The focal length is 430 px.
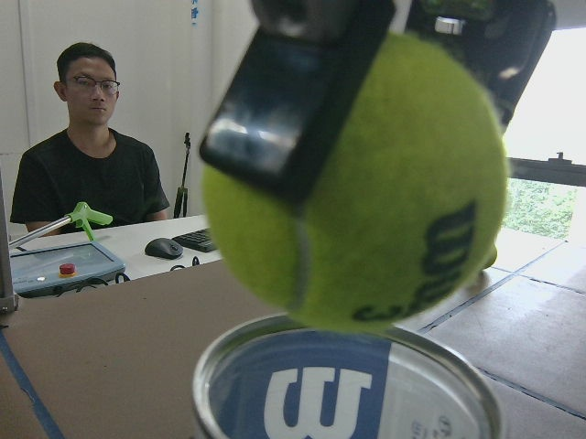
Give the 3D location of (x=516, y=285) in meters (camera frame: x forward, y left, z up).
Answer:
(0.786, -0.413, -0.118)

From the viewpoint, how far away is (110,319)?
0.568 m

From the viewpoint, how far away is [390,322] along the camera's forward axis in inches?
5.59

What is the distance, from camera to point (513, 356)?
0.534 m

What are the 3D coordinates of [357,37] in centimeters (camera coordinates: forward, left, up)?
(10.4, -1.6, 4.5)

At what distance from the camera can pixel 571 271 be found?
0.884m

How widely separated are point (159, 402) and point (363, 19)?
1.348 feet

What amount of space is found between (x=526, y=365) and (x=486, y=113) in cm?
50.5

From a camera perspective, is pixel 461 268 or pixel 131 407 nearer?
pixel 461 268

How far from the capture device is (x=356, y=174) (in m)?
0.116

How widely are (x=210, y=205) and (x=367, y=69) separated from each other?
6.9 cm

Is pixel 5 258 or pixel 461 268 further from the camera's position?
pixel 5 258

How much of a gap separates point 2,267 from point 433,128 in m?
0.594

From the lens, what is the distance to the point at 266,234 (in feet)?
0.436

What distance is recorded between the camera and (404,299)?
0.135 metres

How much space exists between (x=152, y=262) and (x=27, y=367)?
23.92 inches

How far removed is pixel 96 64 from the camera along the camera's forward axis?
1347 mm

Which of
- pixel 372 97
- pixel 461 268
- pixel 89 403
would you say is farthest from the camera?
pixel 89 403

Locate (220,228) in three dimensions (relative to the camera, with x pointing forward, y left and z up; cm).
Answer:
(14.4, 2.5, -0.2)

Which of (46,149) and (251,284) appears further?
(46,149)

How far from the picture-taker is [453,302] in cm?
69.2

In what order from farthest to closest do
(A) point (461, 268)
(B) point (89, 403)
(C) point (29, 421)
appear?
(B) point (89, 403)
(C) point (29, 421)
(A) point (461, 268)

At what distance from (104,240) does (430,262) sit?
1.232 meters
